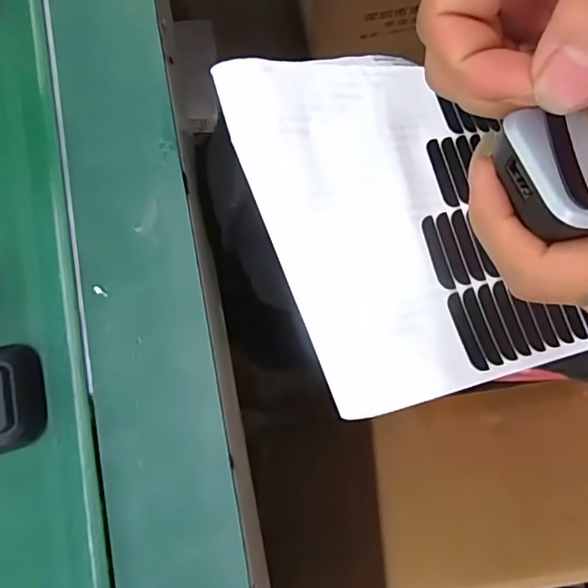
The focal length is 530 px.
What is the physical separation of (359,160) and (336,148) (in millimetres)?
13

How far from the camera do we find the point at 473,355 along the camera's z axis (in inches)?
9.64

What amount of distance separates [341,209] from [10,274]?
15.4 cm

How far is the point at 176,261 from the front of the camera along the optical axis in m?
0.24

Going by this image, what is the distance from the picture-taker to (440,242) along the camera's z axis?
0.843 feet

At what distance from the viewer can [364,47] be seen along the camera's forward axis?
0.82m

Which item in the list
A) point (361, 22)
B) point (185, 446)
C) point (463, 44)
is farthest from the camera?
point (361, 22)

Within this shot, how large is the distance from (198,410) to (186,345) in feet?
0.09

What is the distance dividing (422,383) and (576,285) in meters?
0.10

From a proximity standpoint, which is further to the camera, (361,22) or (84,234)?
(361,22)

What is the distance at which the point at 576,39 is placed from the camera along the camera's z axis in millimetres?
126

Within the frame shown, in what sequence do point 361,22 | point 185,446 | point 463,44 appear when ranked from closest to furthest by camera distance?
point 463,44 → point 185,446 → point 361,22

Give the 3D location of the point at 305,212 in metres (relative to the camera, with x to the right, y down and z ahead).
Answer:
(0.006, -0.040, 0.240)

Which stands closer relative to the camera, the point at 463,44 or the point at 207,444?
the point at 463,44

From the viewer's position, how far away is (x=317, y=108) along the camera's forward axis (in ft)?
0.81

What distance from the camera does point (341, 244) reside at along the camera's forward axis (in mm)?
242

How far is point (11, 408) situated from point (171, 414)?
0.06 metres

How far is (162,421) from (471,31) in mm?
186

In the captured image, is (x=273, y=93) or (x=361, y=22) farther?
(x=361, y=22)

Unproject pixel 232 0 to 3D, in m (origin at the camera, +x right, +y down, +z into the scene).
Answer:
(-0.121, -0.591, 0.985)

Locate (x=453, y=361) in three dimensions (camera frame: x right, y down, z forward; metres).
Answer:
(0.072, 0.027, 0.241)

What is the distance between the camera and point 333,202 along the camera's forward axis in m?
0.24

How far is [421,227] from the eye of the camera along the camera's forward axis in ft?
0.84
